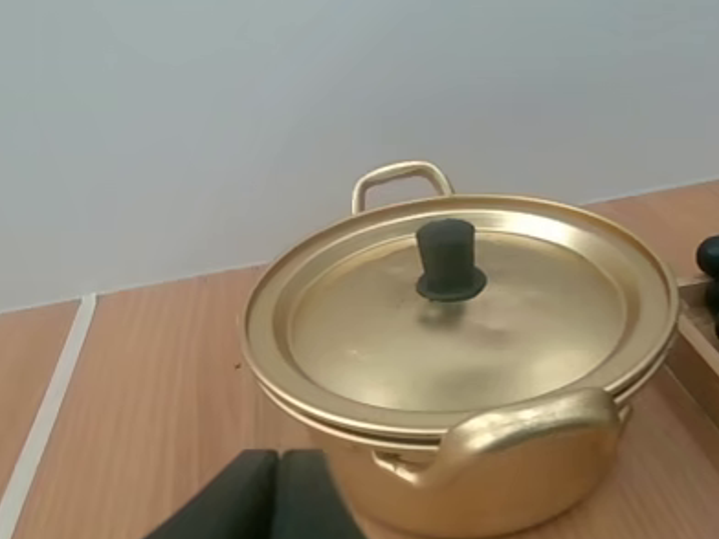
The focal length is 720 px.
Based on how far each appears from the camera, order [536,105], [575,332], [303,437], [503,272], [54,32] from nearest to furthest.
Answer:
[575,332] → [503,272] → [303,437] → [54,32] → [536,105]

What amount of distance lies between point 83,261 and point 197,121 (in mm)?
126

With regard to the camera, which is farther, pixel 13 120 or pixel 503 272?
pixel 13 120

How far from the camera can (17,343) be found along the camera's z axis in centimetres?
45.2

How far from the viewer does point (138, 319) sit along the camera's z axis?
455 mm

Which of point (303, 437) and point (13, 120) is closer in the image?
point (303, 437)

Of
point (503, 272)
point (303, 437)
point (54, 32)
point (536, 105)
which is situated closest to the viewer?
point (503, 272)

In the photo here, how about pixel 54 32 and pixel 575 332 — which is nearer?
pixel 575 332

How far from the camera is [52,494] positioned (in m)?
0.324

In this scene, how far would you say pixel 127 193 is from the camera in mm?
464

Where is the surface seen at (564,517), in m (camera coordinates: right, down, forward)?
(0.079, 0.096, 0.269)

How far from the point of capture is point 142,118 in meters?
0.442

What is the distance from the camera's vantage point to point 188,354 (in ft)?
1.350

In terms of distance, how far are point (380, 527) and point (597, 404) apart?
0.123m

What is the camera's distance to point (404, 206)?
358 mm

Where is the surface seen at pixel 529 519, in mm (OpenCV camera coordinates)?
(63, 92, 257)

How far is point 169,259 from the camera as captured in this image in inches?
19.26

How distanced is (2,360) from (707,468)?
0.393m

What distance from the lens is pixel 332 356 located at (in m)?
0.266

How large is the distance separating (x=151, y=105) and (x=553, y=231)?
0.839ft

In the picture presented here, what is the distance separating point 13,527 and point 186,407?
0.097m

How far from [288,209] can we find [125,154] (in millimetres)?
108

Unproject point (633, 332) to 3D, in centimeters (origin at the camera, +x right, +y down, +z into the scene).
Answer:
(9.6, 2.2, 24.7)
